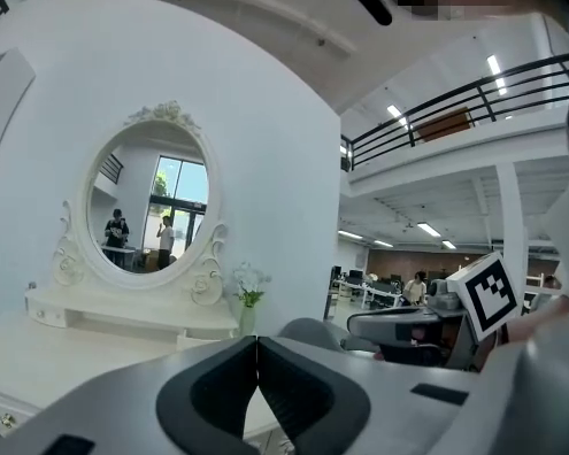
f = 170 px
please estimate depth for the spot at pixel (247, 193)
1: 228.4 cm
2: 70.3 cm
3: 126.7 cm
2
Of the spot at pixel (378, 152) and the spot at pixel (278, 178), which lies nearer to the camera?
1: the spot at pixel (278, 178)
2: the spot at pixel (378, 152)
1
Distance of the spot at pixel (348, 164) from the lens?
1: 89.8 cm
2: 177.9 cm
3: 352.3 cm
3
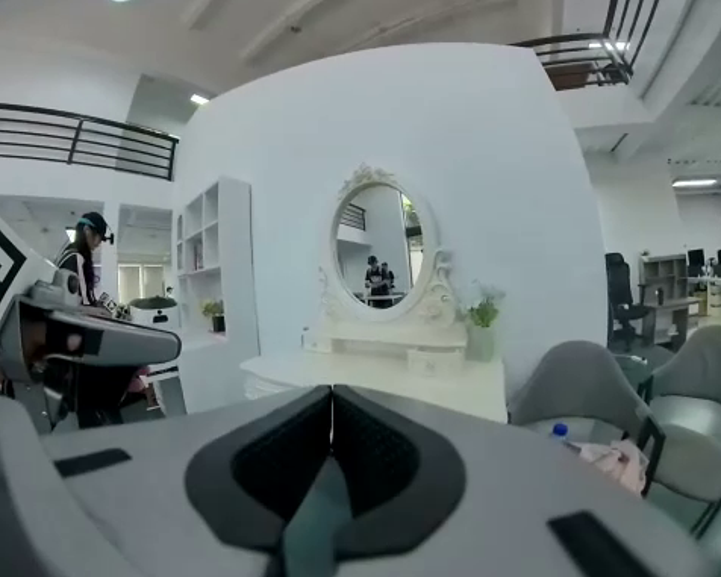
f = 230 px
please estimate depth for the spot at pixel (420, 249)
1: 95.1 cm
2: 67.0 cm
1
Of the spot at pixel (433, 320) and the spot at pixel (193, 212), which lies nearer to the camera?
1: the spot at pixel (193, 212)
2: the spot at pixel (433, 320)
2
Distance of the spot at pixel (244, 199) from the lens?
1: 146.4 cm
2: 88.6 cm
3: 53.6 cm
1
